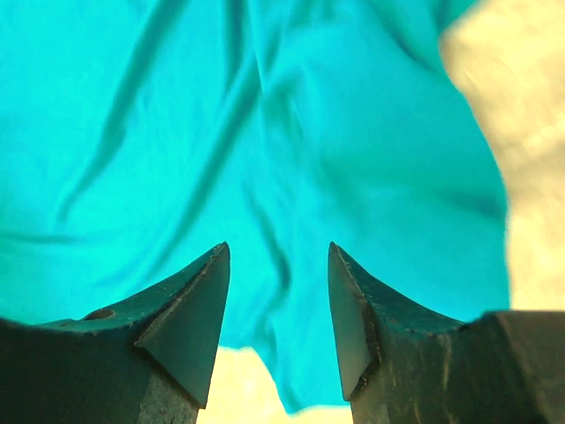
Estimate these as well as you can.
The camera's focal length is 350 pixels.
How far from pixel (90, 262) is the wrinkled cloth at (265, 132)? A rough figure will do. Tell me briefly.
Straight line: 8 inches.
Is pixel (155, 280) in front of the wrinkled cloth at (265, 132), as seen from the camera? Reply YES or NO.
NO.
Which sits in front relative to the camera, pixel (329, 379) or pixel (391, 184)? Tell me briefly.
Closer: pixel (391, 184)
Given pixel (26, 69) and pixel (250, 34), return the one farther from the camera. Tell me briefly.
Pixel (26, 69) is deeper.
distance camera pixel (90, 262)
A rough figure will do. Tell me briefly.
Approximately 12 inches.
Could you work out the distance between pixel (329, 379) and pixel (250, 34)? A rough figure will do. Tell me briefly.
Around 10 inches.
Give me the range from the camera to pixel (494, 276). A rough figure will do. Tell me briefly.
8 inches.
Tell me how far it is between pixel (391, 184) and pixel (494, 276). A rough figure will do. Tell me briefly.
They're about 3 inches apart.
